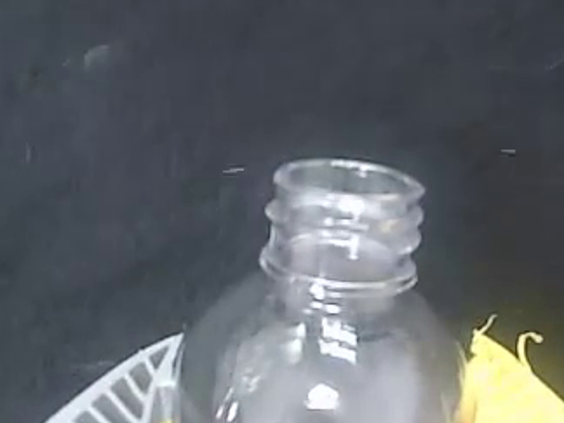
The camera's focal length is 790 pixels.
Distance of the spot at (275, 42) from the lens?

15.0 cm.

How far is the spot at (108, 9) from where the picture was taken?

15.1 cm.

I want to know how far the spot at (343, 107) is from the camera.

15.1 cm.

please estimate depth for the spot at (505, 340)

15.7 cm.

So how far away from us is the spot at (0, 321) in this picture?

16.4 cm.

